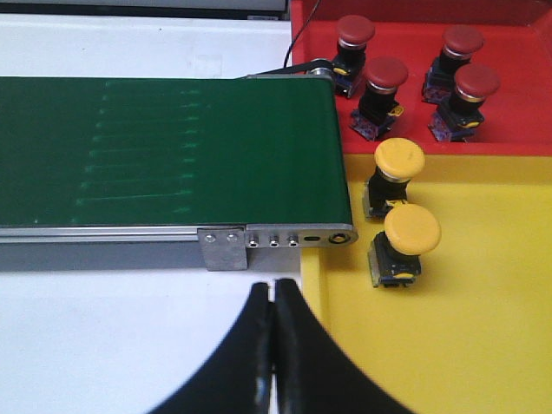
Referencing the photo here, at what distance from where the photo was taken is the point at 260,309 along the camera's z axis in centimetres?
9.6

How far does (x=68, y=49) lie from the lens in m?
0.49

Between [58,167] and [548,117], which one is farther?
[548,117]

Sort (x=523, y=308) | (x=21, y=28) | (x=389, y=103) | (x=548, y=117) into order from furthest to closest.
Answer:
1. (x=21, y=28)
2. (x=548, y=117)
3. (x=389, y=103)
4. (x=523, y=308)

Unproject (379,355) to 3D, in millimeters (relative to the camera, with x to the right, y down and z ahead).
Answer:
(77, 109, 321)

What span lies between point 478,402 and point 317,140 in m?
0.22

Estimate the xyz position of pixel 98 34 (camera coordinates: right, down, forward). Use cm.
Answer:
(-21.3, -20.8, 51.2)

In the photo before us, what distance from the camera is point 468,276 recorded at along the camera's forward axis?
0.36m

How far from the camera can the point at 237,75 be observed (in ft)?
1.58

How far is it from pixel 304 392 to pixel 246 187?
0.25 m

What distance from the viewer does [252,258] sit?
0.36 metres

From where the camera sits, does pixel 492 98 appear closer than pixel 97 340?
No

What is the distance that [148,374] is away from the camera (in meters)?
0.31

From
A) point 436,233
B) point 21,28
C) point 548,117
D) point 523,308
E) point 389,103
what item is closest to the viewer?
point 436,233

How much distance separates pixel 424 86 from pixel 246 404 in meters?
0.45

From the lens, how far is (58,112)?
34.5 cm

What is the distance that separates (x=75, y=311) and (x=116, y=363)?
55mm

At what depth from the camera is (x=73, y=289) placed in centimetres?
34.3

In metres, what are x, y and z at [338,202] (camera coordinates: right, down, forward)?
(0.046, -0.003, 0.310)

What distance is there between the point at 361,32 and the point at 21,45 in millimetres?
391

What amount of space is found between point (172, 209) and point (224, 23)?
12.73 inches

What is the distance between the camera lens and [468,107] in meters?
0.38

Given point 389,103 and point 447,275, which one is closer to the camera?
point 447,275
